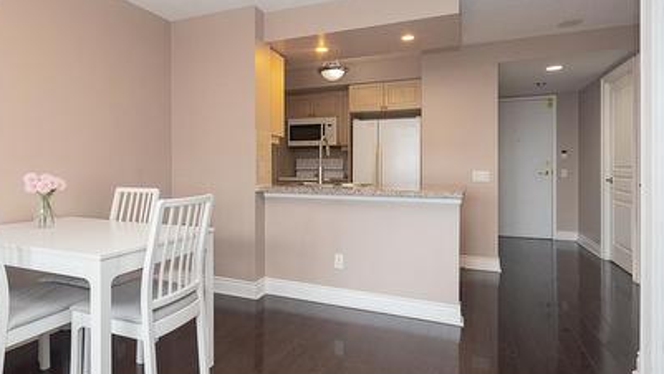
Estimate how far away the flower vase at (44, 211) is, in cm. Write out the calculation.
Edges: (45, 194), (45, 228)
Real span ~ 18.8 cm
Span in the image = 228 - 194 = 34 px
Focal length ~ 380 px
Depth = focal length * real span / span in the image = 380 * 18.8 / 34 = 210.1 cm
